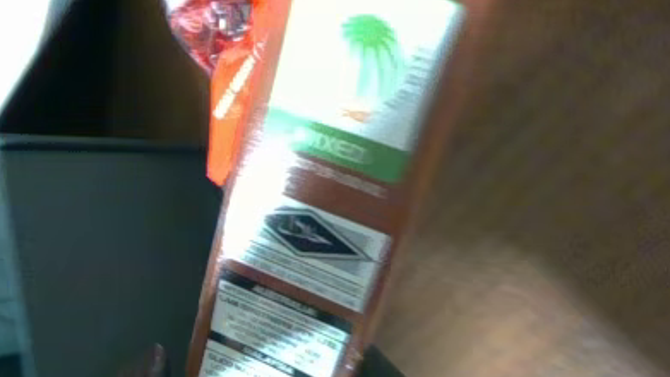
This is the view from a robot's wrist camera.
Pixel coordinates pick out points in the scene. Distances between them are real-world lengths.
how far away is the spot at (x=494, y=191) from the spot at (x=124, y=249)
11.0cm.
Estimate the distance from the camera to the spot at (x=124, y=249).
16.8cm.
Guess how far the spot at (x=520, y=47) is from the lens.
12.0cm.
How far off is the spot at (x=669, y=324) from whoever took this picture?
10.2cm.
Is the spot at (x=490, y=297) less than 8.4cm away from where the picture was taken? Return a boolean.
False
which is nearer, the spot at (x=136, y=237) or the spot at (x=604, y=348)
The spot at (x=604, y=348).
What's the distance from my viewpoint to the spot at (x=494, y=191)?
12.5cm.
What is the direct line distance between the spot at (x=669, y=324) and the spot at (x=520, y=47)?
5.8cm.
